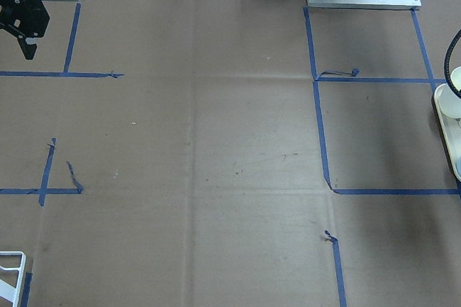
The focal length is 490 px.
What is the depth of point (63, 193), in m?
0.839
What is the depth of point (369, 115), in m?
0.946
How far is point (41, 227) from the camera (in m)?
0.808
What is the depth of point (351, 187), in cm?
86.9
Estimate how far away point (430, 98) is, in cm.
97.3
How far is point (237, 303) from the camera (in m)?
0.766
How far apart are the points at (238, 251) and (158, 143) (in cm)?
24.3
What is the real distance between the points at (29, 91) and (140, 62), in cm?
21.7
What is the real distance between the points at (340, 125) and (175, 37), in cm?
37.8
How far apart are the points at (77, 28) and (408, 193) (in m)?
0.723
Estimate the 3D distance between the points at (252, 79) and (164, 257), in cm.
38.1
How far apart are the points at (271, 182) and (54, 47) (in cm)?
51.4
